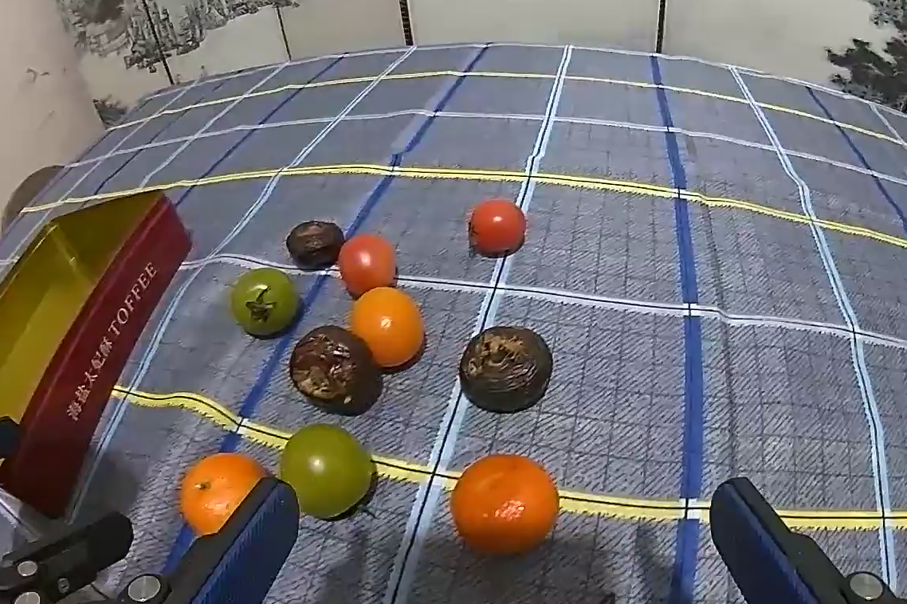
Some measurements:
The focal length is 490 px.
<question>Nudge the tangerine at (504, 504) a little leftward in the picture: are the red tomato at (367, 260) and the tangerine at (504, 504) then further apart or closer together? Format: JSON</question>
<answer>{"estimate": "closer together"}</answer>
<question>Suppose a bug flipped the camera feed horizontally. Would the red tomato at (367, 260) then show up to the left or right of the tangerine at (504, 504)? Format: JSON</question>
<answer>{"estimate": "right"}</answer>
